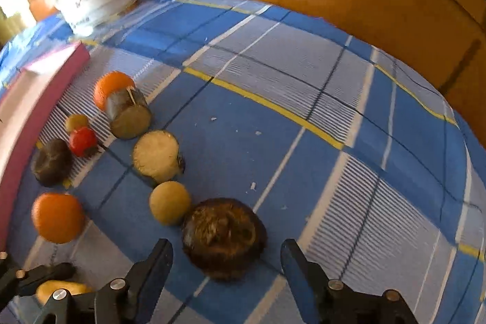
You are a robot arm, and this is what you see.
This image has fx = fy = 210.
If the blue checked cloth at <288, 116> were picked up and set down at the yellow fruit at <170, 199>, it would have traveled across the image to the left.
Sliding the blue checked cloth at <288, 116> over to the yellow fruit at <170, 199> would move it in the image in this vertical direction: down.
